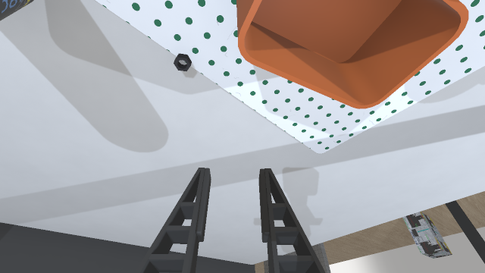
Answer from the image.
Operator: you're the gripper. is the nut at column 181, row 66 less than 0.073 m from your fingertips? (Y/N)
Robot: N
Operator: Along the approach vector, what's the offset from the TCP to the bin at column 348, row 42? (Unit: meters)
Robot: About 0.12 m
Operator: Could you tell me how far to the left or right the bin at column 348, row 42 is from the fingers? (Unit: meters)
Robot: Right 0.09 m
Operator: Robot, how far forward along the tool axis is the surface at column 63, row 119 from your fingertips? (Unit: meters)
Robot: About 0.12 m
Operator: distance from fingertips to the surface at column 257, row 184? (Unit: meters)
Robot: About 0.26 m
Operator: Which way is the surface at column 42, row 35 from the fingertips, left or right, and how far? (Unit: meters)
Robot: Left 0.16 m
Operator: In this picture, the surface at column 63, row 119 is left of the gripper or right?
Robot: Left
